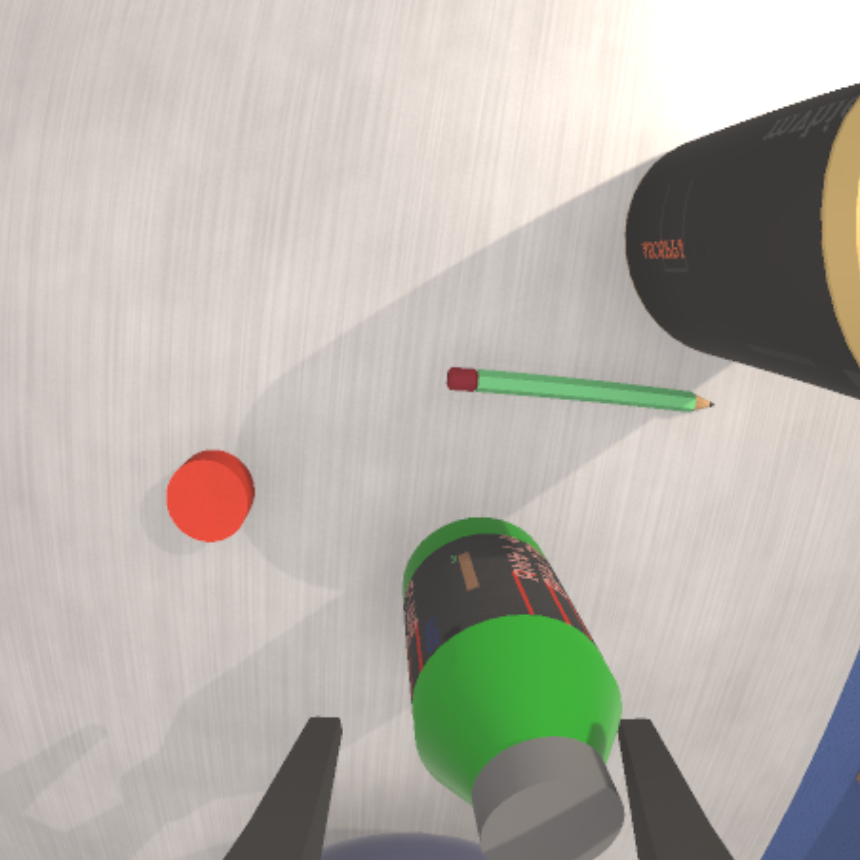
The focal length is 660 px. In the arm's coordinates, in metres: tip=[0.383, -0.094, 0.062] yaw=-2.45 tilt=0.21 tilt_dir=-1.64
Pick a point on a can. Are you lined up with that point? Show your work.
Can: pixel (857, 246)
Spot straight below the gripper: (479, 727)
Gap right in the picture: about 0.062 m
Gap up in the picture: about 0.100 m
Picture right, in the arm's axes = (cos(yaw), sin(yaw)) = (cos(-2.45), sin(-2.45)) = (-0.770, -0.638)
Picture up, in the arm's axes = (-sin(yaw), cos(yaw)) = (0.638, -0.770)
Move = gap right * picture right + gap up * picture up = 0.062 * (-0.770, -0.638) + 0.100 * (0.638, -0.770) = (0.016, -0.117) m
New position = tip + move = (0.383, -0.094) + (0.016, -0.117) = (0.399, -0.211) m
Distance to move = sqrt(0.016^2 + (-0.117)^2) = 0.118 m
Lined up (within 0.02 m)? 0.118 >= 0.02, so no
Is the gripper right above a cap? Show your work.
Cap: pixel (210, 495)
Spot straight below the gripper: (479, 727)
Gap right in the picture: about -0.072 m
Gap up in the picture: about 0.028 m
Picture right, in the arm's axes = (cos(yaw), sin(yaw)) = (cos(-2.45), sin(-2.45)) = (-0.770, -0.638)
Picture up, in the arm's axes = (-sin(yaw), cos(yaw)) = (0.638, -0.770)
Move = gap right * picture right + gap up * picture up = -0.072 * (-0.770, -0.638) + 0.028 * (0.638, -0.770) = (0.073, 0.024) m
New position = tip + move = (0.383, -0.094) + (0.073, 0.024) = (0.456, -0.070) m
Distance to move = sqrt(0.073^2 + 0.024^2) = 0.077 m
Lined up (within 0.02 m)? 0.077 >= 0.02, so no
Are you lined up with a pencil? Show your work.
Pencil: pixel (573, 389)
Spot straight below the gripper: (479, 727)
Gap right in the picture: about 0.042 m
Gap up in the picture: about 0.056 m
Picture right, in the arm's axes = (cos(yaw), sin(yaw)) = (cos(-2.45), sin(-2.45)) = (-0.770, -0.638)
Picture up, in the arm's axes = (-sin(yaw), cos(yaw)) = (0.638, -0.770)
Move = gap right * picture right + gap up * picture up = 0.042 * (-0.770, -0.638) + 0.056 * (0.638, -0.770) = (0.003, -0.070) m
New position = tip + move = (0.383, -0.094) + (0.003, -0.070) = (0.386, -0.164) m
Distance to move = sqrt(0.003^2 + (-0.070)^2) = 0.070 m
Lined up (within 0.02 m)? 0.070 >= 0.02, so no
